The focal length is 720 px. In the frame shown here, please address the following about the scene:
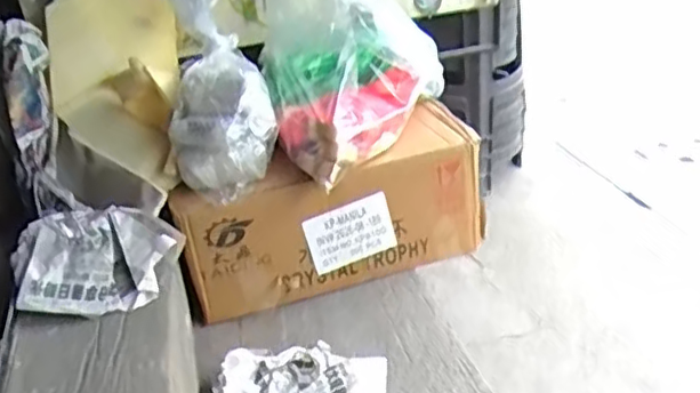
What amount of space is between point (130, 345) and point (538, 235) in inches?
48.37

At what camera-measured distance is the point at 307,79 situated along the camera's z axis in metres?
1.307

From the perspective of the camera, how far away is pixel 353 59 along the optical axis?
4.330ft

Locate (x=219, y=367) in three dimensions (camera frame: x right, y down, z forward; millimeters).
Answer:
(-208, 273, 1162)

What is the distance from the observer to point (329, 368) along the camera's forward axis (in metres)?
1.154

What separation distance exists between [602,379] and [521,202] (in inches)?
30.05

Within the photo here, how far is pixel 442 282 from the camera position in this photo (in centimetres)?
173.3

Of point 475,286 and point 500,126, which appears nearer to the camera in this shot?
point 475,286

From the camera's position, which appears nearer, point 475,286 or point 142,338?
point 142,338

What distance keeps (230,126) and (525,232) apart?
3.496 ft

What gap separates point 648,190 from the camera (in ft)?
7.261

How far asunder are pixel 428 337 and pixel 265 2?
28.16 inches

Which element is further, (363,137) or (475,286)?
(475,286)

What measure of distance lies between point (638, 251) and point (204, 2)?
1.308m

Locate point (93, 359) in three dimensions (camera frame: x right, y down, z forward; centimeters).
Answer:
(-35.0, 22.2, 99.8)

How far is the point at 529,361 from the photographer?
149.1 centimetres

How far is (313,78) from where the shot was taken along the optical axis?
4.309 feet

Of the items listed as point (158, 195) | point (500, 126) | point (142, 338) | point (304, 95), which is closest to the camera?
point (142, 338)

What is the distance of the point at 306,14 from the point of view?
51.80 inches

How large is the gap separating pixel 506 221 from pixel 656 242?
0.407 meters

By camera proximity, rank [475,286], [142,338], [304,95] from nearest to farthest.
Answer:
[142,338] → [304,95] → [475,286]

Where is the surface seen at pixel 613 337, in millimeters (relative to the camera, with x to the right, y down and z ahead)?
(566, 303, 1522)

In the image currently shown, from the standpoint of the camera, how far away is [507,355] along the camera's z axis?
1513 mm
